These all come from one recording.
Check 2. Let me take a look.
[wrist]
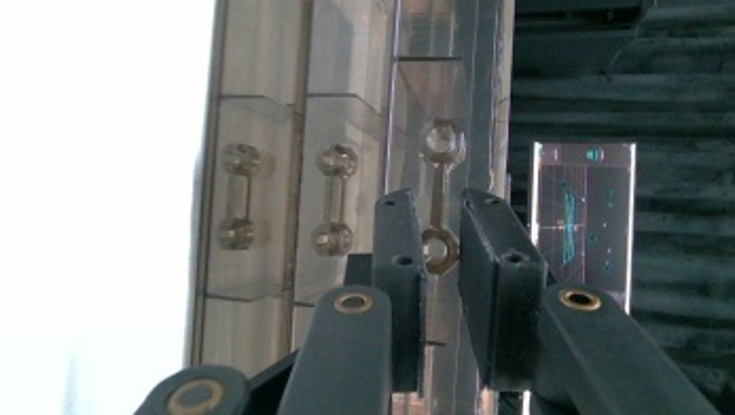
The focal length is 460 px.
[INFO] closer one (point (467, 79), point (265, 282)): Point (467, 79).
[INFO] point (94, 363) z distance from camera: 5.2 in.
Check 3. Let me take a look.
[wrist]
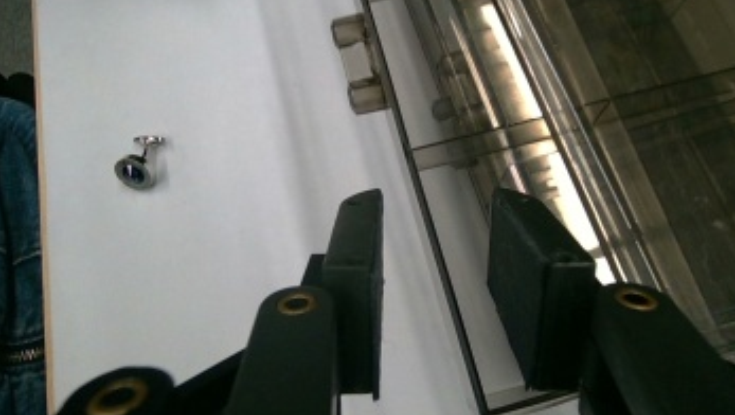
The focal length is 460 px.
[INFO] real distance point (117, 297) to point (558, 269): 8.5 in.
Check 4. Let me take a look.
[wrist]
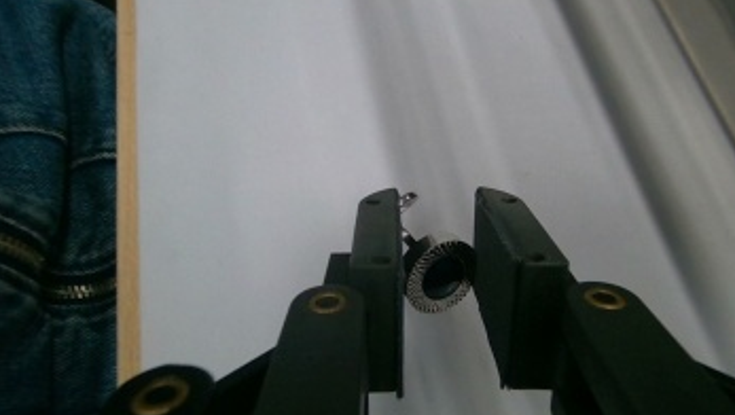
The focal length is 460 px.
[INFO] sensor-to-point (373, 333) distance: 2.9 in.
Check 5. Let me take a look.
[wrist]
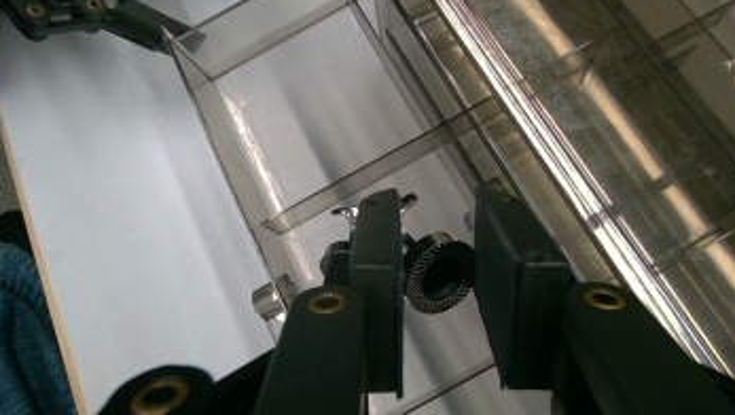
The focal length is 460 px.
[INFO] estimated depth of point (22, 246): 14.6 in.
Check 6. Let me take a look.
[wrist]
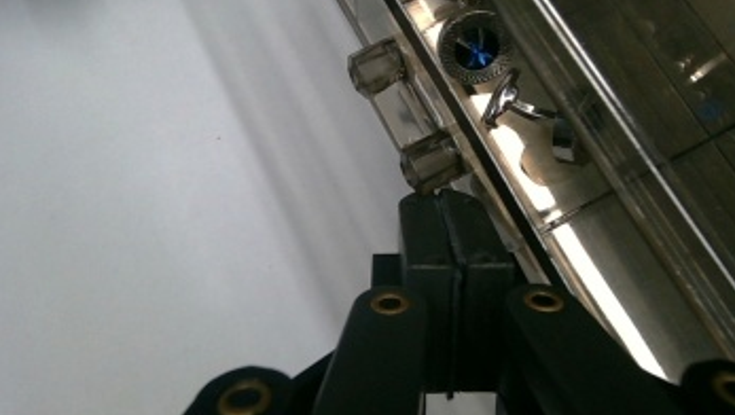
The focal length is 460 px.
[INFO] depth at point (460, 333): 3.1 in.
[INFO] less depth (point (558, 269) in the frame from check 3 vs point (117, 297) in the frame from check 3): Point (558, 269) in the frame from check 3.
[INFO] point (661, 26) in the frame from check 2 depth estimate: 66.7 in.
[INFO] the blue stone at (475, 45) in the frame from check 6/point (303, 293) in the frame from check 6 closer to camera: The blue stone at (475, 45) in the frame from check 6.
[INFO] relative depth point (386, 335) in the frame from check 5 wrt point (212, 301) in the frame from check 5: -6.3 in.
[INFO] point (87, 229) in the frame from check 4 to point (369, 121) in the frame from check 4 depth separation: 1.6 in.
